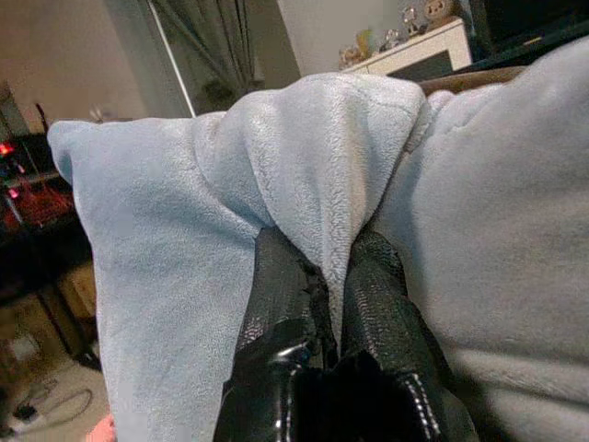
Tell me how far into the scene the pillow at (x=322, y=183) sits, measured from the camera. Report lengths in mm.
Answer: 83mm
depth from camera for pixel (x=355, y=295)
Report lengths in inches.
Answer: 2.7in
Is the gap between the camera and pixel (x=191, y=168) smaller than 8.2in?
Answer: Yes
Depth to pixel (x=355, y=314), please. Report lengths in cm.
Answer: 6.6cm
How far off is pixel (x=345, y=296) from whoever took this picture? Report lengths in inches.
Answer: 2.7in
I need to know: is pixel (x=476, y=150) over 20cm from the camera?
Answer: No
